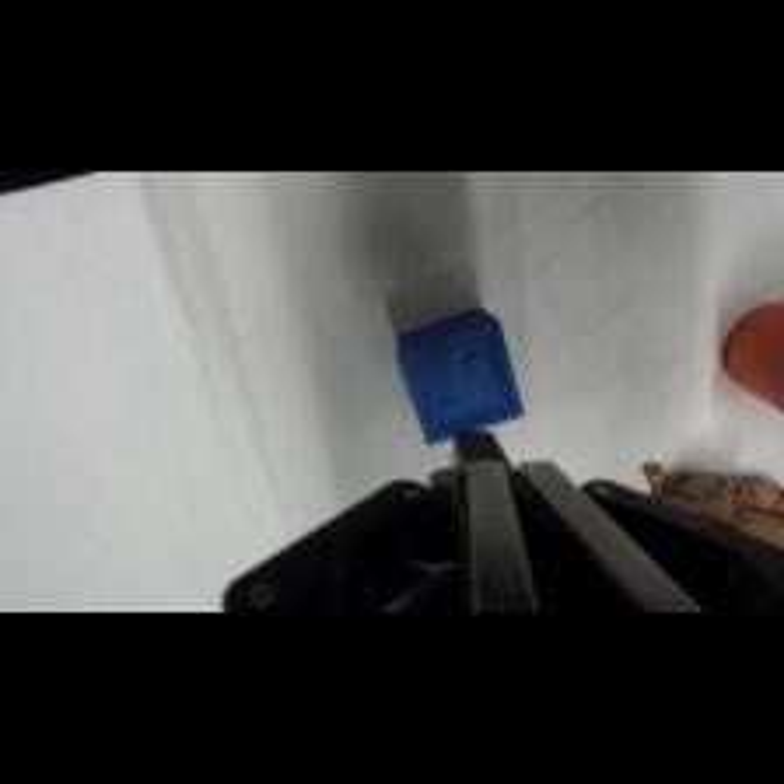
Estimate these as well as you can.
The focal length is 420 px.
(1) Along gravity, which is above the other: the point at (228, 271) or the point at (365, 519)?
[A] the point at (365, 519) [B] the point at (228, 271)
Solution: A
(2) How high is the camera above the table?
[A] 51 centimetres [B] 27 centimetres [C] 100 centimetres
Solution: B
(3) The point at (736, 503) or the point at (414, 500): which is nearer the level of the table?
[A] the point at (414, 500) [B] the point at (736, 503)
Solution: B
